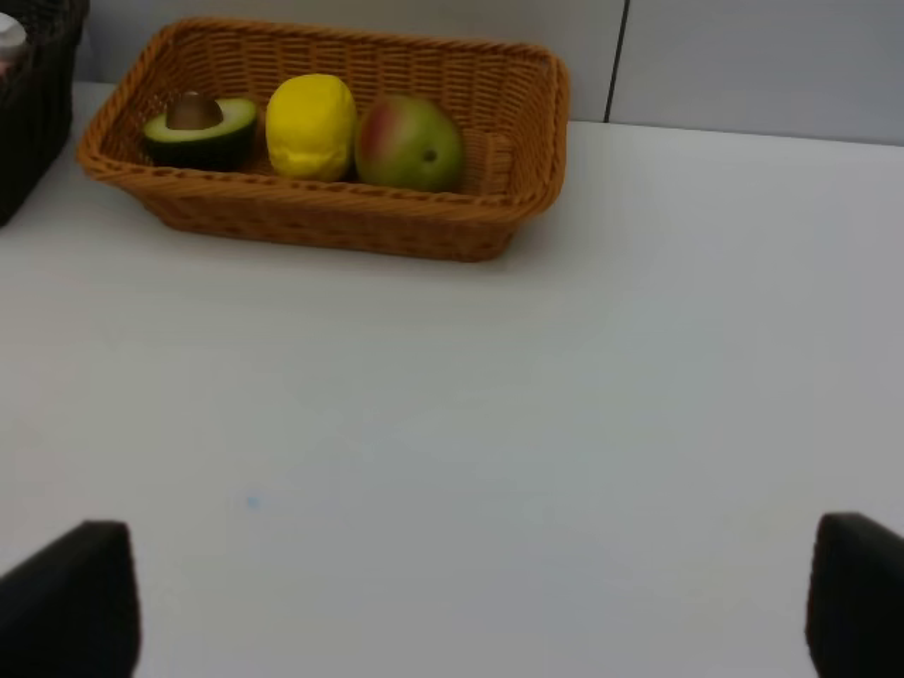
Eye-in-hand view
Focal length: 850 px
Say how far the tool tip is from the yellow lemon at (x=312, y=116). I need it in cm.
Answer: 43.8
